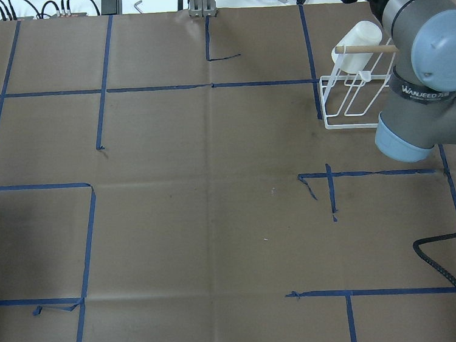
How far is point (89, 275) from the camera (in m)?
0.815
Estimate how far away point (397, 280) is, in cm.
77.9
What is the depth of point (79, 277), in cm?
81.3
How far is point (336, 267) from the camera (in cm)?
79.5
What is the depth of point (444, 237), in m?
0.806
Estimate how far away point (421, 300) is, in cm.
76.6
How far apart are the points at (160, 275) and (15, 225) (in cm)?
32.2
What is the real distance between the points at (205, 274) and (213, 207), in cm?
13.8
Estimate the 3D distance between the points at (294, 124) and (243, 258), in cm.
32.5
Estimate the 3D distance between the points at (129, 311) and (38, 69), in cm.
63.2
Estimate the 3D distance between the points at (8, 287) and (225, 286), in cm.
41.2
